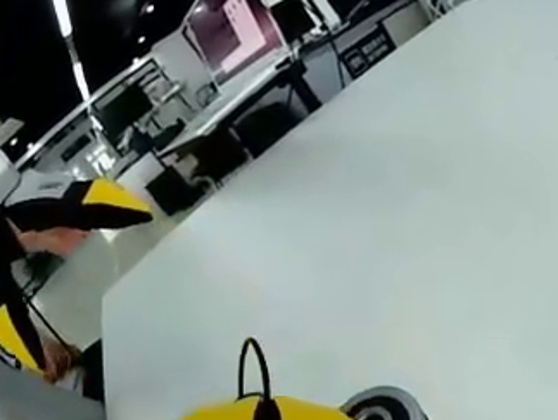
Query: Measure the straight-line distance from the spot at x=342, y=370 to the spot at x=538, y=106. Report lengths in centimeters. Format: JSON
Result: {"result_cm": 27.7}
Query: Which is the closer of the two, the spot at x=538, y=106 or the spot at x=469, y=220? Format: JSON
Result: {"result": "spot at x=469, y=220"}
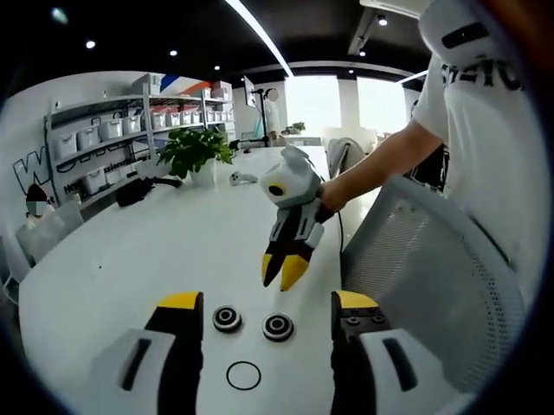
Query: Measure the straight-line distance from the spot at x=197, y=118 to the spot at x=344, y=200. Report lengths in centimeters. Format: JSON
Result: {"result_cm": 352.8}
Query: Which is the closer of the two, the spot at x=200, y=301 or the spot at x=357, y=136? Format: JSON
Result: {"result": "spot at x=200, y=301"}
